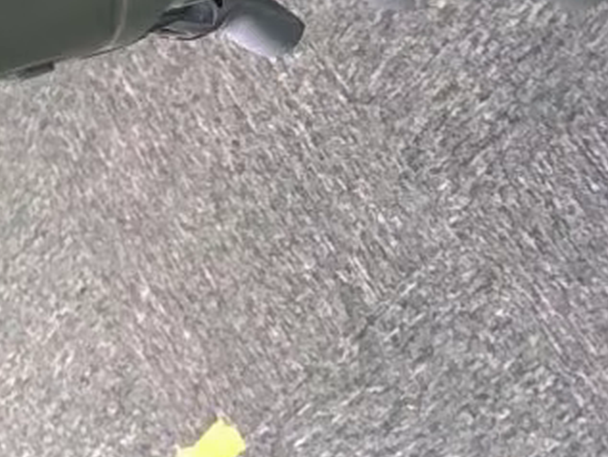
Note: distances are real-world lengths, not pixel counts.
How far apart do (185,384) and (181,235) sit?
0.120m

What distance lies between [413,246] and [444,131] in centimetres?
7.6

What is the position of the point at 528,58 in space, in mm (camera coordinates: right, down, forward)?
(129, -97, 465)

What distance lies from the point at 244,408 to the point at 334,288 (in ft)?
0.434

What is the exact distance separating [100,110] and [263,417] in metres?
0.290

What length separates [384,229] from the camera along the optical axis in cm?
53.9

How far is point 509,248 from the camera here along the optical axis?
0.484 meters

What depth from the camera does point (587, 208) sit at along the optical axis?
0.451 metres

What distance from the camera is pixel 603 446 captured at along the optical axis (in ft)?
1.500

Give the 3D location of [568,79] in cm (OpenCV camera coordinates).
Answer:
(14.8, -8.3, 45.1)

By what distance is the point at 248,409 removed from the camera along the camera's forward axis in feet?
2.082

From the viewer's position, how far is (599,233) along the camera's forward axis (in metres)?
0.448

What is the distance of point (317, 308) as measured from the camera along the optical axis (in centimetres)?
58.2

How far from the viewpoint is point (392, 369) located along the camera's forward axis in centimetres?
54.7

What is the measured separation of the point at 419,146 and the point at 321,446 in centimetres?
22.6

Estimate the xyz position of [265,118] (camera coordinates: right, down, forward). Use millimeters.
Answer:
(-26, -78, 595)

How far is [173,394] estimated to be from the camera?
0.686 metres

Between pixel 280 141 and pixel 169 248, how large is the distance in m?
0.145
